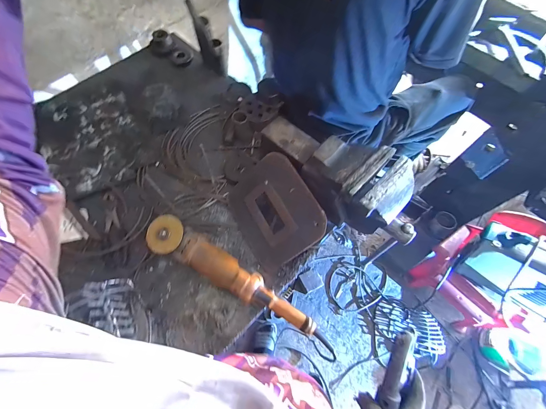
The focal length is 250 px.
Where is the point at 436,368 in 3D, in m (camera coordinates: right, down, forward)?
(0.746, 0.749, 1.149)

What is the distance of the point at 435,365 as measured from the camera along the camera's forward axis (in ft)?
3.81

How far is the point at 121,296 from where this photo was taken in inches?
21.24

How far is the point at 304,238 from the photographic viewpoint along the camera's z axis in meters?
0.51

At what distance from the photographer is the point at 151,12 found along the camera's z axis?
865mm

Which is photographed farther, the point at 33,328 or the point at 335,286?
the point at 335,286

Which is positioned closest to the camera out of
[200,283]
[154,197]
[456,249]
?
[200,283]

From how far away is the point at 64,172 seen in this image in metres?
0.63

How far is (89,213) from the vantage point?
2.026ft

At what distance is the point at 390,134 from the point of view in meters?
0.70

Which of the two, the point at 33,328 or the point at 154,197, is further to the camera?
the point at 154,197

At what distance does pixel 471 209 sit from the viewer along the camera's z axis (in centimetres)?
105.9

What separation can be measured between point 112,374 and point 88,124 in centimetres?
77.1

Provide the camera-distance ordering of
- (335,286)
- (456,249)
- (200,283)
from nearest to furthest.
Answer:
(200,283) < (456,249) < (335,286)

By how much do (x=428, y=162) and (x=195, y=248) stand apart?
3.736 feet

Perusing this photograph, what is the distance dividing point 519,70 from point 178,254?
0.98m

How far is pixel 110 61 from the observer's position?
2.845 feet

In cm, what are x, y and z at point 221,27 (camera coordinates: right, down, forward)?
(-21.8, -75.8, 107.6)

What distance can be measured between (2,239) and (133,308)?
0.42m

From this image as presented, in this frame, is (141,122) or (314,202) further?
(141,122)

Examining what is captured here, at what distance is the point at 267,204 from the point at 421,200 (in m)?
1.00

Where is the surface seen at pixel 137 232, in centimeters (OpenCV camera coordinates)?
(-32.0, 6.6, 59.4)

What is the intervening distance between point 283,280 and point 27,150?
18.23 inches
